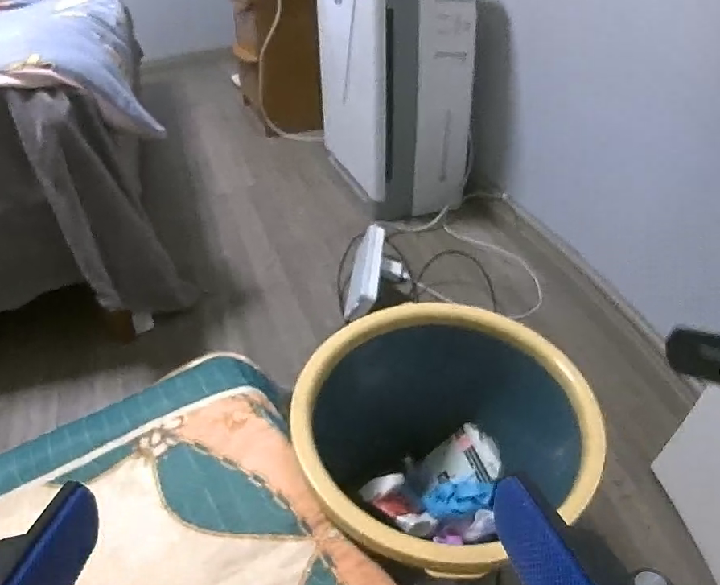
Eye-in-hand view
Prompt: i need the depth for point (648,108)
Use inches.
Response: 25.9 in

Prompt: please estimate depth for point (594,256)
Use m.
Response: 0.871 m

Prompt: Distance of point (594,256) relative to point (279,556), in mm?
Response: 801 mm

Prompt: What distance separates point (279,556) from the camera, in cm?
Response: 30.2 cm

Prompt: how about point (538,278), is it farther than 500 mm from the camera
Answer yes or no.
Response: yes

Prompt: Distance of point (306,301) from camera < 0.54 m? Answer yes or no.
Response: no

